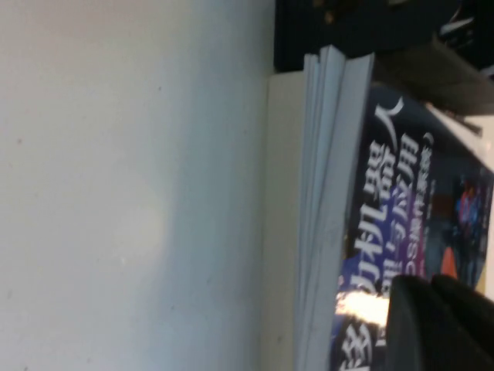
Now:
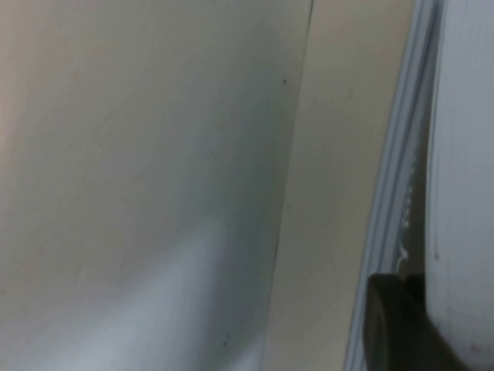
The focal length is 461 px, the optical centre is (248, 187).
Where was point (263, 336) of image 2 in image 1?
[238, 293]
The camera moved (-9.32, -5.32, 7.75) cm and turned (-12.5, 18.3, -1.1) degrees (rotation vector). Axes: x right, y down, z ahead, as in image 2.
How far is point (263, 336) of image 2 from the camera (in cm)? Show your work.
Match in image 1: (238, 293)
Lens distortion: small
Without the rotation = (238, 293) rotated by (12.5, -18.3, 1.1) degrees = (85, 191)
Shift in x = 85 - 263 = -178 px
Pixels from centre = 85 - 248 = -163 px
Depth = (focal length * move right - pixels from centre * move ahead) / shift = (461 * (-9.32) - (-163) * 7.75) / (-178) = (-4296.52 - (-1263.25)) / (-178) = -3033.27 / (-178) = 17.0 cm
